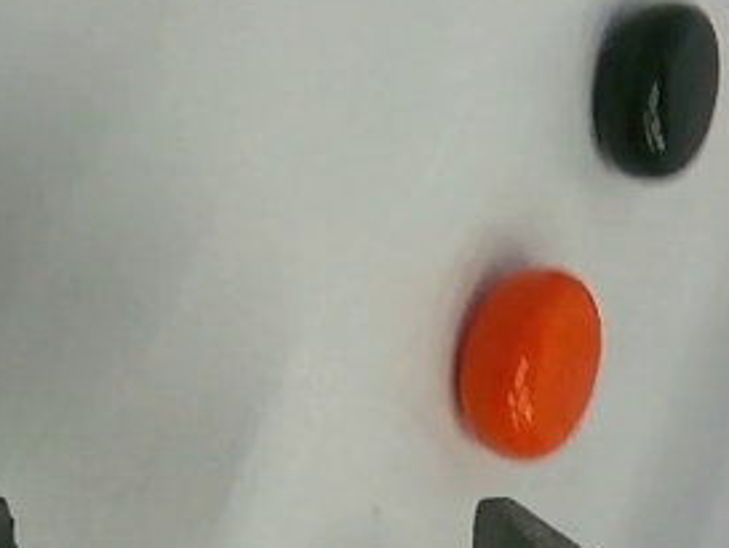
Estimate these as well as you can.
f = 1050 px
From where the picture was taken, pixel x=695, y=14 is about 30.0 centimetres away.
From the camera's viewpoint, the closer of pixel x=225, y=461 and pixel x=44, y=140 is pixel x=44, y=140.
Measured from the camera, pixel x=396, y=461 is 24.3 centimetres away.
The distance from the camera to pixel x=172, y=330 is 17.9 centimetres.
